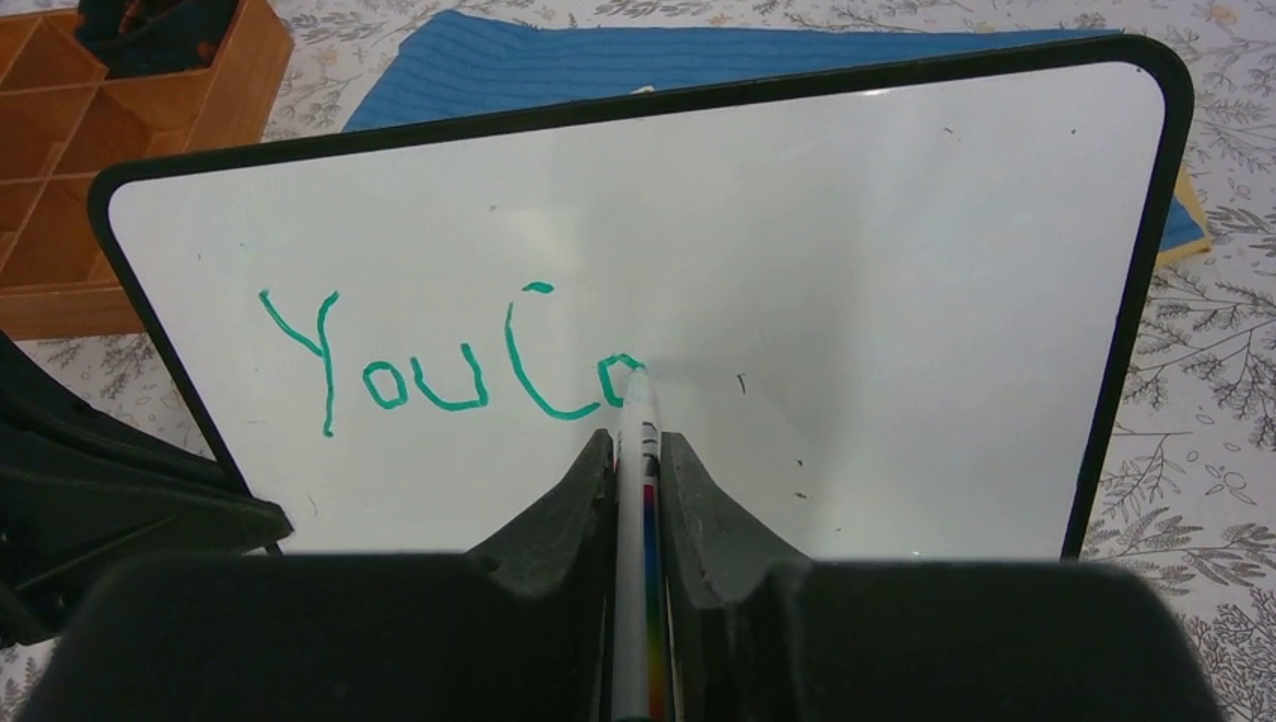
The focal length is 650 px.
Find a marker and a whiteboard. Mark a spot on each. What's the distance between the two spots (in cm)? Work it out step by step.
Marker: at (644, 480), depth ≈ 12.8 cm
Whiteboard: at (847, 248), depth ≈ 18.0 cm
Difference across the image ≈ 7.9 cm
Depth difference = 18.0 - 12.8 = 5.2 cm
Distance = √(difference across the image² + depth difference²) = √(7.9² + 5.2²) = 9.5 cm
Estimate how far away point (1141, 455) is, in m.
0.298
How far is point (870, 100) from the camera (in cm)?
16.2
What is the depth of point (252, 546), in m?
0.245
